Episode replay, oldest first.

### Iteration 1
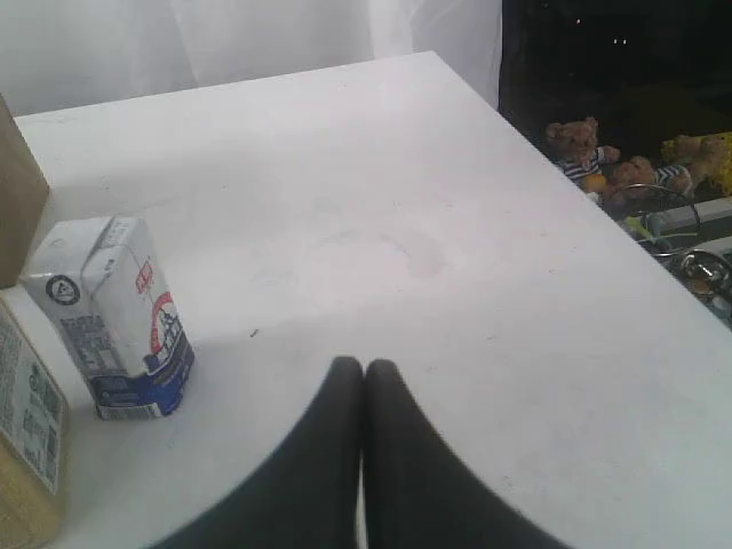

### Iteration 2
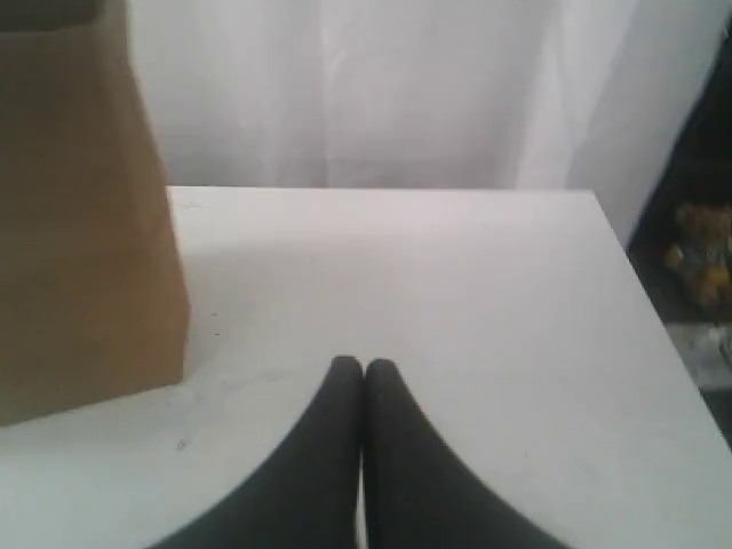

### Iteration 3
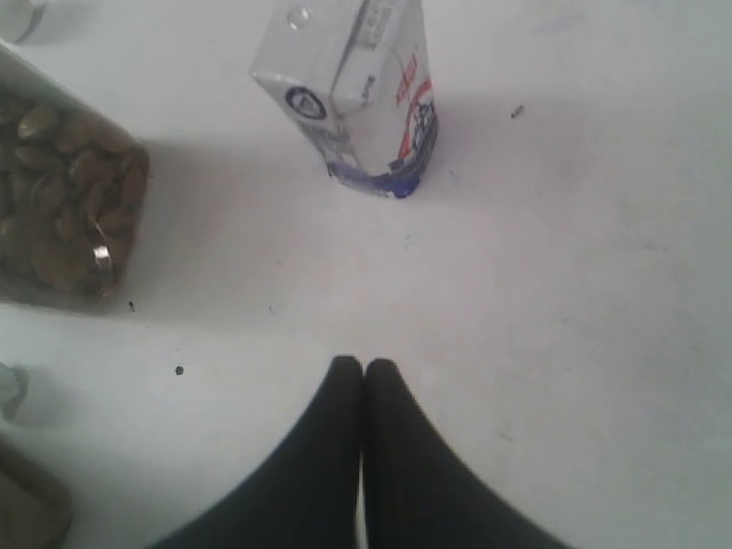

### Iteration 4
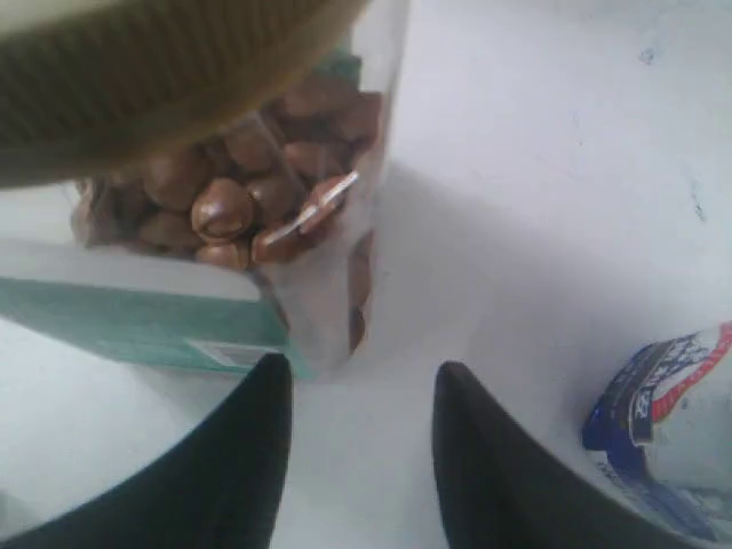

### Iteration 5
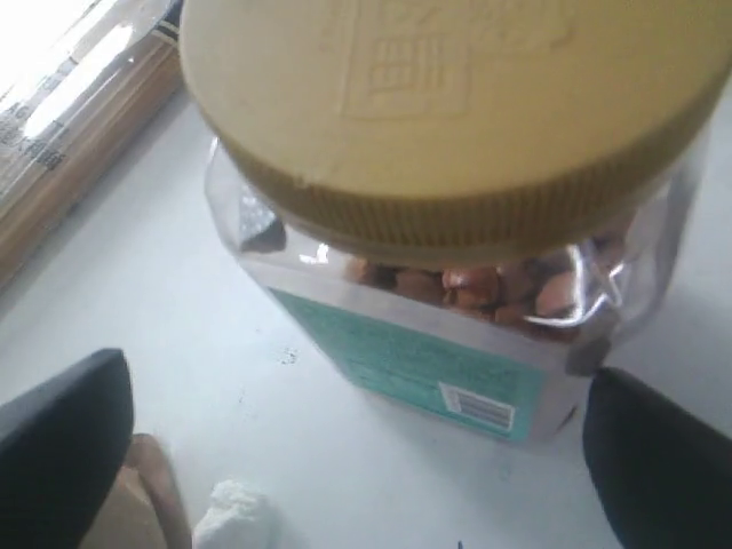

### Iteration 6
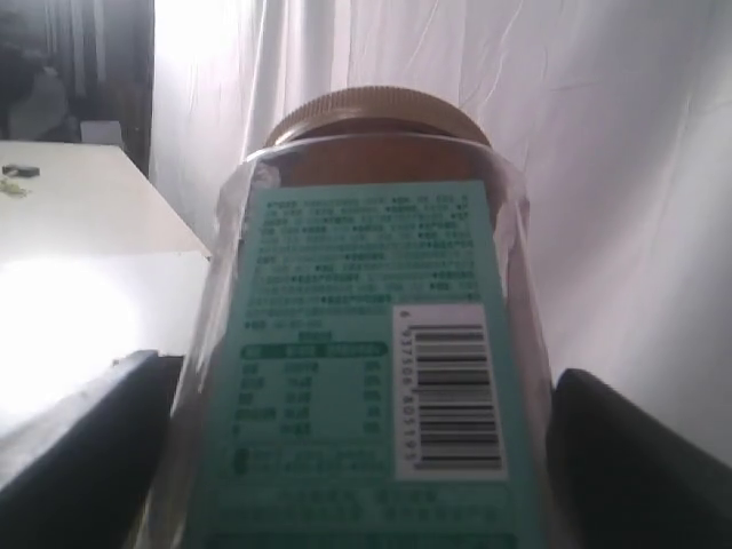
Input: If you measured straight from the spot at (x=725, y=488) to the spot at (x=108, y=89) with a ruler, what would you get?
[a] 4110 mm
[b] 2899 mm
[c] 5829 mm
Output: [b] 2899 mm
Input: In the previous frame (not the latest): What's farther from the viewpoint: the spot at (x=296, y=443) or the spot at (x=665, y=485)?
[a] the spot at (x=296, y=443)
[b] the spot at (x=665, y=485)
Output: [a] the spot at (x=296, y=443)
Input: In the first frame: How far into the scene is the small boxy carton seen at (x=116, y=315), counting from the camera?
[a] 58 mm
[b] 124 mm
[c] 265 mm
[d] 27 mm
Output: [c] 265 mm
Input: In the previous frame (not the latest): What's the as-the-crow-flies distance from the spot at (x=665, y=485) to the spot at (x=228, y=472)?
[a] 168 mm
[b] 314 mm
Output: [a] 168 mm
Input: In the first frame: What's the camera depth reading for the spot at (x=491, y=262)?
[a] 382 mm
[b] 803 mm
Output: [a] 382 mm
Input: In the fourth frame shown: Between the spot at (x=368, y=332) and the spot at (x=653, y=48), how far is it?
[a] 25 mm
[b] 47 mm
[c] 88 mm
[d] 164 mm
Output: [d] 164 mm
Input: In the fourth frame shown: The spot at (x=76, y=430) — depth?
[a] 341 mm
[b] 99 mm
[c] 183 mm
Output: [c] 183 mm
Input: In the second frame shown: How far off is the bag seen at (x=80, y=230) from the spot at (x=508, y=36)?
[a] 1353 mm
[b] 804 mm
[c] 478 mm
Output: [c] 478 mm
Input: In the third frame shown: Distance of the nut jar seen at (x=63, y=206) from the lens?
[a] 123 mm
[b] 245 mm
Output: [b] 245 mm
